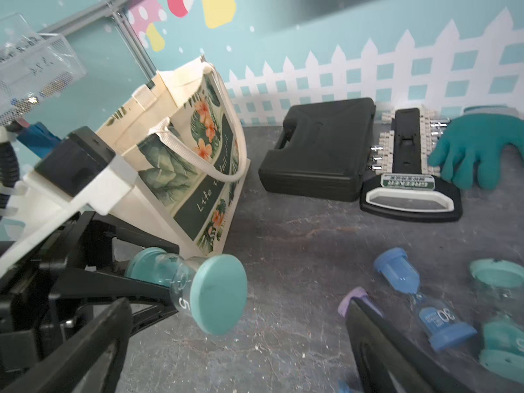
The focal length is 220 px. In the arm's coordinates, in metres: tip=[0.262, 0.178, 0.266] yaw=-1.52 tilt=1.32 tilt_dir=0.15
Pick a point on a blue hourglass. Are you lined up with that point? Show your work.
Blue hourglass: pixel (437, 320)
Spot straight below the gripper: below the image
Gap right in the image ≈ 0.139 m
Gap up in the image ≈ 0.050 m
Image right, in the arm's axes = (cos(yaw), sin(yaw)) = (cos(-1.52), sin(-1.52)) = (0.051, -0.999)
Image up, in the arm's axes = (-sin(yaw), cos(yaw)) = (0.999, 0.051)
Move = gap right × image right + gap up × image up = 0.139 × (0.051, -0.999) + 0.050 × (0.999, 0.051) = (0.057, -0.136) m
Goal = tip + move = (0.262, 0.178) + (0.057, -0.136) = (0.319, 0.042) m
Distance to move = √(0.057² + (-0.136)²) = 0.147 m
Lined up (within 0.02 m)? 0.147 ≥ 0.02, so no
